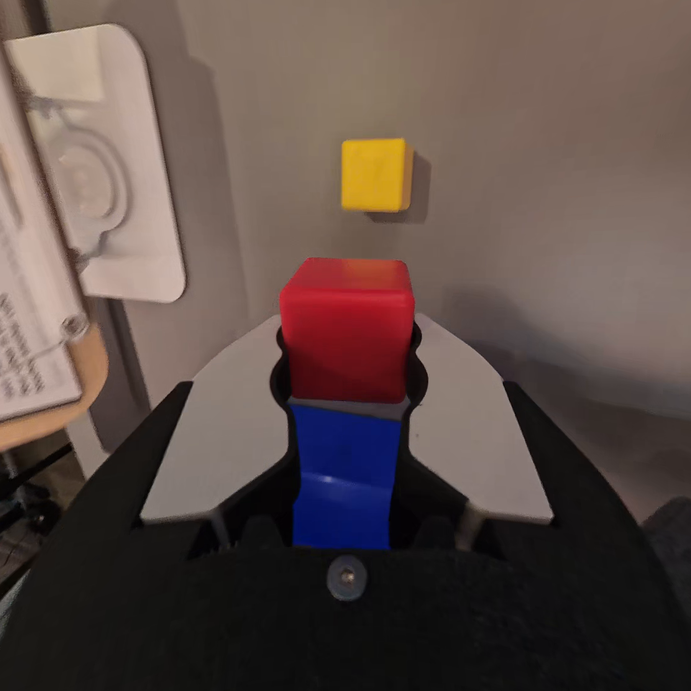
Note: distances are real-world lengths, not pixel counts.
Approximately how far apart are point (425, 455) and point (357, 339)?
1.75 inches

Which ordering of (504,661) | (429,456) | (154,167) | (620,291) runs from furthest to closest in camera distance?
(154,167) → (620,291) → (429,456) → (504,661)

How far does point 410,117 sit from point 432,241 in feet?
0.282

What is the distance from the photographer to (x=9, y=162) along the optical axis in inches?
7.31

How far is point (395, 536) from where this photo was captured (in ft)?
0.994

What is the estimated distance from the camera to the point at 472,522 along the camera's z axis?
0.203ft

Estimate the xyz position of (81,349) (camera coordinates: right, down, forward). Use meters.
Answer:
(-0.186, 0.003, 0.241)

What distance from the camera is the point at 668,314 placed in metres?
0.230

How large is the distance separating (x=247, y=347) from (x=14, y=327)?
206 millimetres

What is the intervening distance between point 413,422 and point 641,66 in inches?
10.24

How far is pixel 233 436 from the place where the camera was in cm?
7.6

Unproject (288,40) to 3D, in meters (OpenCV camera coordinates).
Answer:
(-0.040, -0.216, 0.239)

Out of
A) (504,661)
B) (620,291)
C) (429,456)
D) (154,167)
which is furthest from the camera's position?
(154,167)

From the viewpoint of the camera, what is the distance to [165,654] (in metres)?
0.043

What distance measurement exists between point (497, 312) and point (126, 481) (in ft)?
0.859

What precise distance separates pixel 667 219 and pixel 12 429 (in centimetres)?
44.9

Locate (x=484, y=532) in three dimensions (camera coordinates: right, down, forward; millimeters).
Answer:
(25, 34, 61)

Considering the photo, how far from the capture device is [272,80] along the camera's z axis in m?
0.251

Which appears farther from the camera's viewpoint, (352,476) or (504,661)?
(352,476)

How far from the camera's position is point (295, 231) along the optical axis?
0.291 meters

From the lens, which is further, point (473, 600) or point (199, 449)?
point (199, 449)

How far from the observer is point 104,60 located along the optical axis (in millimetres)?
281

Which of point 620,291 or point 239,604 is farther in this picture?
point 620,291
